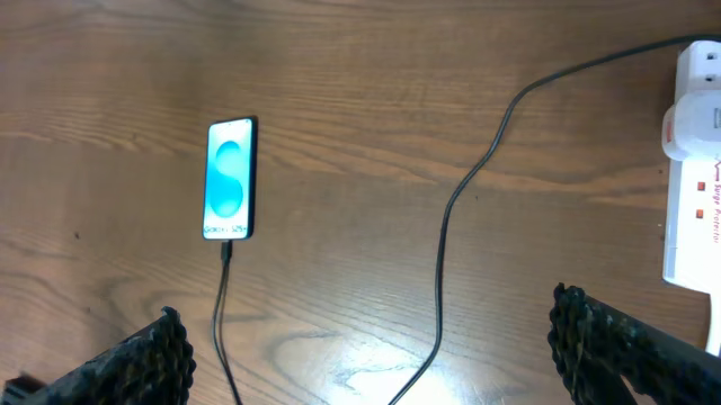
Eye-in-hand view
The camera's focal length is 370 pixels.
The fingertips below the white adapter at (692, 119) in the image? Yes.
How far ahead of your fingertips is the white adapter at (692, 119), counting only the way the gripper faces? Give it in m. Roughly 0.202 meters.
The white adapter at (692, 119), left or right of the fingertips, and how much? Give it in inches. 9.8 inches to the right.
